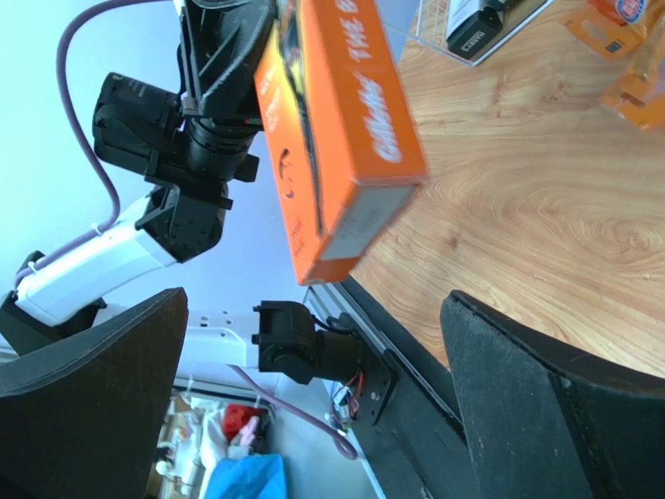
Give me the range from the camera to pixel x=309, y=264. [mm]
171 mm.

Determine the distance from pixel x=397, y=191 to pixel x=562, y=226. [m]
0.281 m.

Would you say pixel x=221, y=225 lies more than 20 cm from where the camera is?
Yes.

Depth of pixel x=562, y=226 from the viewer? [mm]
360 mm.

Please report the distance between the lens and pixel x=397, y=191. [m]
0.130 m.

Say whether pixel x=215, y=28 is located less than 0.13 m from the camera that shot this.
No.

